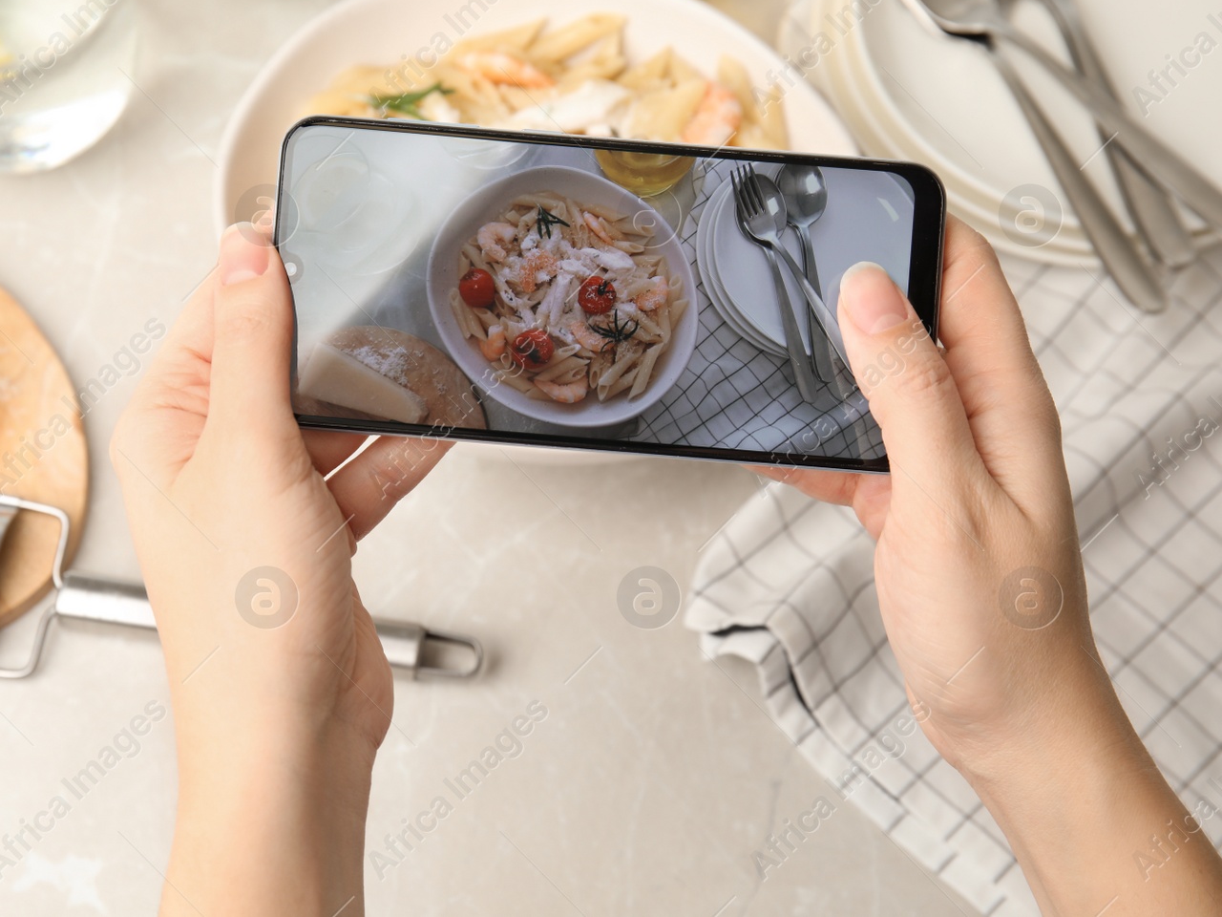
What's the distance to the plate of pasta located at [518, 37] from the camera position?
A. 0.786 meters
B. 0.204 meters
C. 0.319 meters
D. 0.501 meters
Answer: D.
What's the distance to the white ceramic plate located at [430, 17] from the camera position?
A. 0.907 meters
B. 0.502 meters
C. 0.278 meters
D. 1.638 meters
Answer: B.
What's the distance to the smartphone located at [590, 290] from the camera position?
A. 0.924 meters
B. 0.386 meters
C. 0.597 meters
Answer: B.
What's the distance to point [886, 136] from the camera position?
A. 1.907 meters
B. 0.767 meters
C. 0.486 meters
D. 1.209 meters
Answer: C.
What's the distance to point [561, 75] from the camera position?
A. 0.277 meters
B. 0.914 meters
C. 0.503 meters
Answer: C.
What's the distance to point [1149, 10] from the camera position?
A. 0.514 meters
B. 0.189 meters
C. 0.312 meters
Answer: A.
